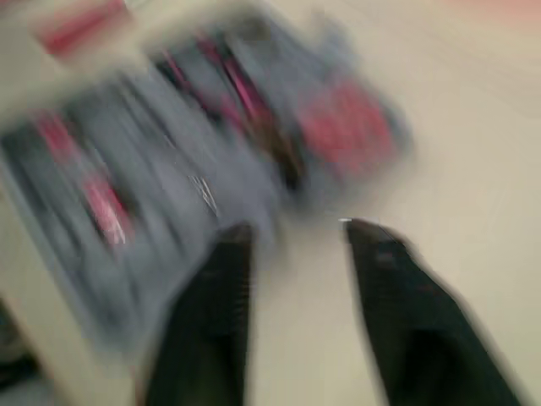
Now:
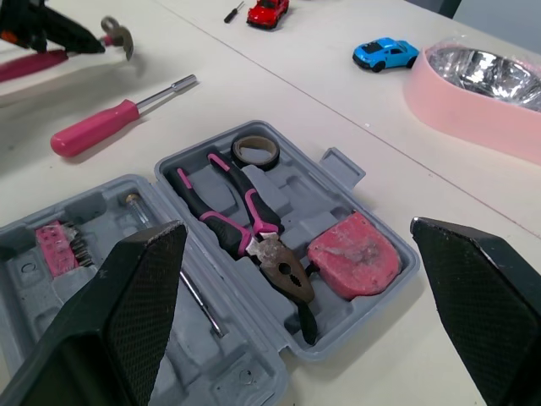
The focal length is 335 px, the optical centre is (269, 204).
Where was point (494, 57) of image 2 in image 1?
out of view
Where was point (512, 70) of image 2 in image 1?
out of view
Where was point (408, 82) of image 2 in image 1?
out of view
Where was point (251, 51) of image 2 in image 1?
out of view
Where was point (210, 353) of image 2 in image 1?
[192, 219]
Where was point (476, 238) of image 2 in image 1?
on the gripper
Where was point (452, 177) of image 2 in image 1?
[450, 49]
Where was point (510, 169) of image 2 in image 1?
[519, 36]
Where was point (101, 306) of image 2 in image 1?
on the gripper
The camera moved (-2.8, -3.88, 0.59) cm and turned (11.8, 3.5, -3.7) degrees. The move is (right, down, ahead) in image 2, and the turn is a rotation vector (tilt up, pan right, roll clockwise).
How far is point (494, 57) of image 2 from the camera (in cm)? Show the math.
In image 1: out of view, so can't triangulate
Estimated depth ≈ 41.4 cm
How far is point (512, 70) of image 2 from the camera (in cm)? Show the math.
In image 1: out of view, so can't triangulate
Estimated depth ≈ 39.9 cm
